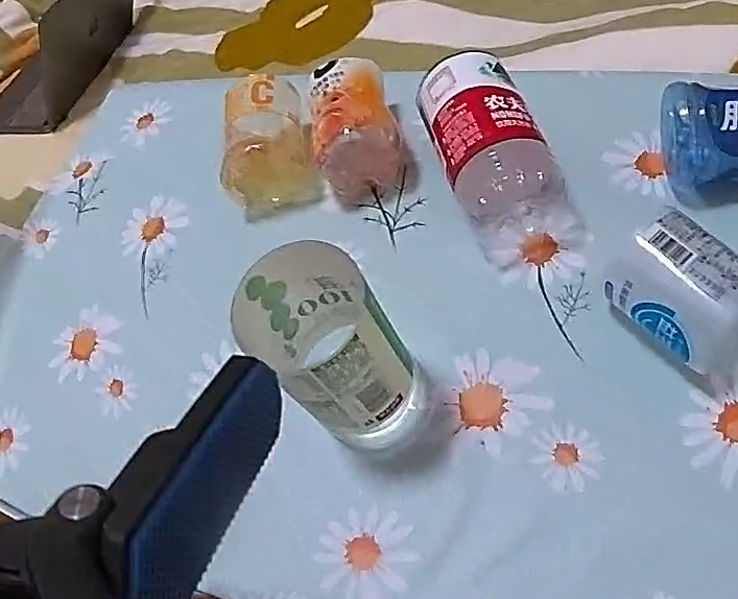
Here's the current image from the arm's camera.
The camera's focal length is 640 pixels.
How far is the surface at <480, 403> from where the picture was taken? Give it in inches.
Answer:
13.3 in
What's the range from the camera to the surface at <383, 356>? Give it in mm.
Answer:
292 mm
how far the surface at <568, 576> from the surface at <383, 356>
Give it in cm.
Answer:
13.8 cm
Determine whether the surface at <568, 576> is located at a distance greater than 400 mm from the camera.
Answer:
no
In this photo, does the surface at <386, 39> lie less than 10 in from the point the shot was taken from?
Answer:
no
